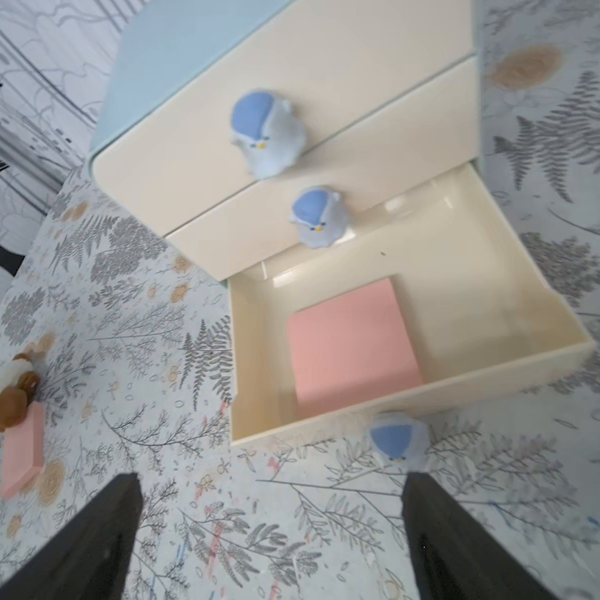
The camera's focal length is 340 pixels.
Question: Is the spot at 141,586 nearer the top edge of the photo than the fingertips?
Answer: No.

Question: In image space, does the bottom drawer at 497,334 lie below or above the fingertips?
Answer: In the image, the bottom drawer at 497,334 is above the fingertips.

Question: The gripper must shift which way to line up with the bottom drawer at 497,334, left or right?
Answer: My answer: right.

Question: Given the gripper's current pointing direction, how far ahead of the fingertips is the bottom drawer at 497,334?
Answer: Approx. 101 mm.

